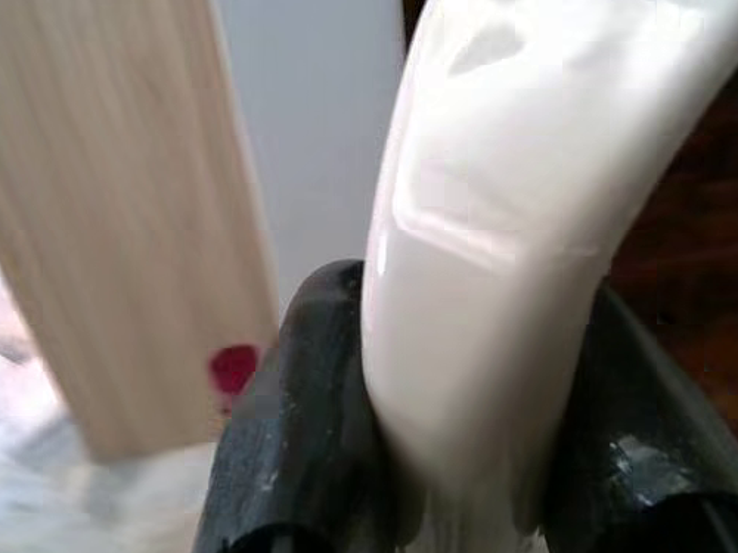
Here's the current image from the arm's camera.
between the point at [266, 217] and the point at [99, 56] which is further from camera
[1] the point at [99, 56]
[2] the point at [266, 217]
1
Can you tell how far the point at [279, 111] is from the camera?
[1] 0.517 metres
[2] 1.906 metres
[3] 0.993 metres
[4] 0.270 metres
1
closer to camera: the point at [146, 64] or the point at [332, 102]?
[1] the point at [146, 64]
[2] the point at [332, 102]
2
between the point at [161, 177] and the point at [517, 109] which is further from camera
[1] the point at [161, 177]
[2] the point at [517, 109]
1
